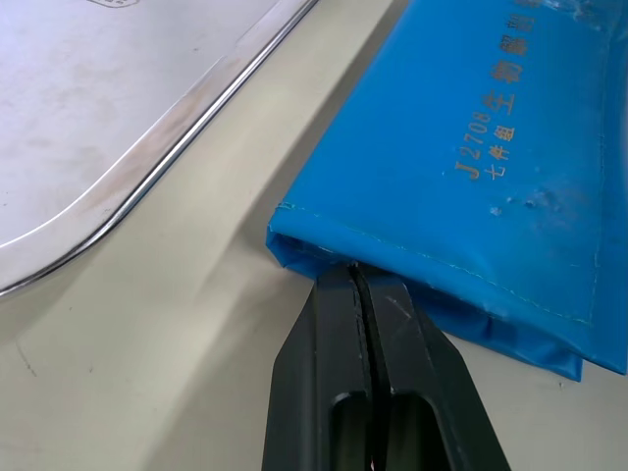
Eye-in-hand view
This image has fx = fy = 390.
<question>what's the real distance the spot at [354, 272] to the spot at [109, 89]
No need to be exact. Write numbers in words.</question>
<answer>One hundred three millimetres.</answer>
<question>what's the real distance the spot at [471, 346] to the spot at [35, 197]
No need to be exact. Write numbers in words.</question>
<answer>One hundred twenty-six millimetres.</answer>
<question>what's the real distance the spot at [495, 187] to the spot at [392, 330]
No need to be exact. Write numbers in words.</question>
<answer>Sixty millimetres.</answer>
<question>please estimate depth for the spot at [35, 197]
No need to be exact. Write numbers in words.</question>
<answer>One hundred two millimetres.</answer>
<question>Is the camera more than 63 millimetres away from the spot at [247, 203]? Reply YES or NO.</question>
<answer>YES.</answer>
<question>Which one is closer to the lens, the spot at [354, 272] or the spot at [495, 187], in this image?</question>
<answer>The spot at [354, 272].</answer>
<question>Estimate how far from the lens the spot at [392, 330] is. No need to be exact. Write numbers in words.</question>
<answer>Sixty-five millimetres.</answer>
<question>In this picture, how far from the camera is the spot at [109, 89]? No need to be exact. Write numbers in words.</question>
<answer>One hundred twenty-six millimetres.</answer>
